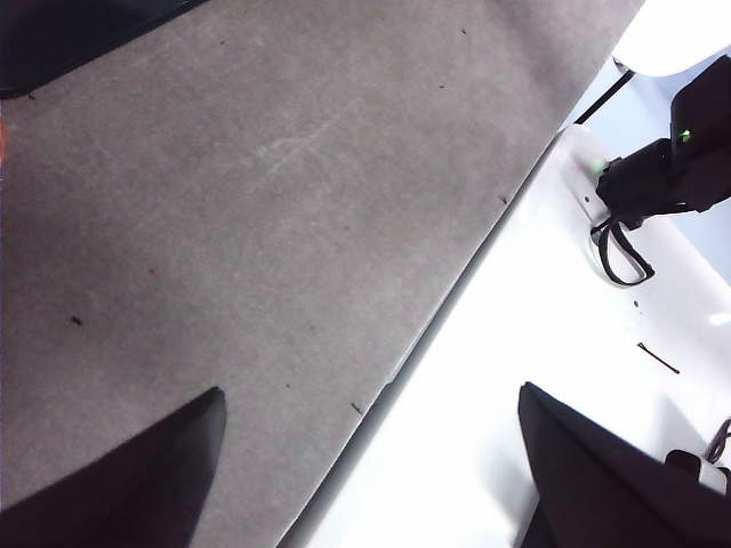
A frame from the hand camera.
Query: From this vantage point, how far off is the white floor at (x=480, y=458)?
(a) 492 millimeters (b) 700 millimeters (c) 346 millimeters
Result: (c) 346 millimeters
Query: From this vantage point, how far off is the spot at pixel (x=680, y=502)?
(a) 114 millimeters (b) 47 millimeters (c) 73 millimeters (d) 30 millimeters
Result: (c) 73 millimeters
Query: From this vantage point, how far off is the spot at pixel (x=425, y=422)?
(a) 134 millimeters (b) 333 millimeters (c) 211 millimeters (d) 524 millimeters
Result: (b) 333 millimeters
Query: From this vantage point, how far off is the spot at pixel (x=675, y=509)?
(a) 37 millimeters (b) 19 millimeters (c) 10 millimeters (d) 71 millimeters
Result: (d) 71 millimeters
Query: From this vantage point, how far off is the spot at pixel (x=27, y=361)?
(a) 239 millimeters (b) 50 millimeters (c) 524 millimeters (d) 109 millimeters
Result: (a) 239 millimeters
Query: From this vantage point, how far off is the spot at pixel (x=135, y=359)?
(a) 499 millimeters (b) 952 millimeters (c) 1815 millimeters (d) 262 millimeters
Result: (d) 262 millimeters
